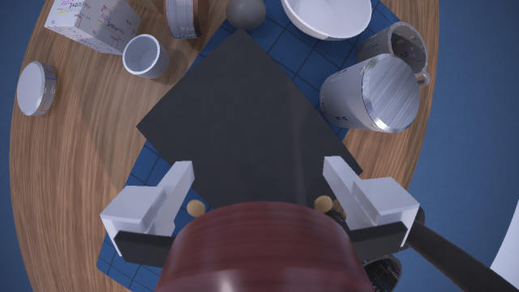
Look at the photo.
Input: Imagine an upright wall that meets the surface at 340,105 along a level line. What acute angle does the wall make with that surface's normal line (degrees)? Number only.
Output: 90
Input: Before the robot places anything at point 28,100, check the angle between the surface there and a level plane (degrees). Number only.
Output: 0
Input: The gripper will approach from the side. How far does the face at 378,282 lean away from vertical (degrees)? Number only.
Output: 2
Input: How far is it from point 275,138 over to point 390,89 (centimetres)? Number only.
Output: 11.5
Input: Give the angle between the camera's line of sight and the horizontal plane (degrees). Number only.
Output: 81
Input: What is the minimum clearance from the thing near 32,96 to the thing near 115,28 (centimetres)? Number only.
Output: 9.5
